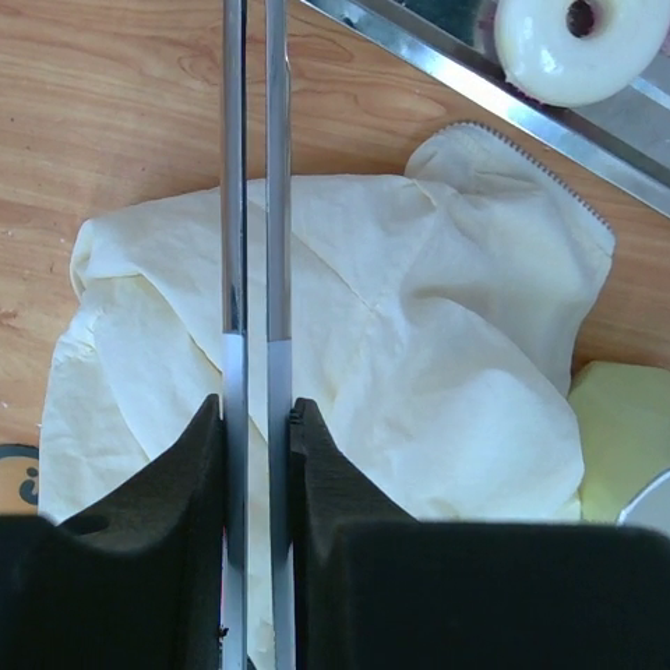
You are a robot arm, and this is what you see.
### From the wrist camera's view, which side of the white donut at column 568, row 70 faces away from the gripper: left or right? Answer in JSON.
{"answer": "right"}

### Pushing the cloth at column 454, row 254 from its left side in the image, would it travel toward the edge or the middle of the photo? Answer in JSON.
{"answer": "the edge"}

### If one arm comes in from the left edge of the photo and another from the right, which arm is nearer to the white donut at column 568, row 70, left or right? Answer in JSON.
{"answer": "right"}

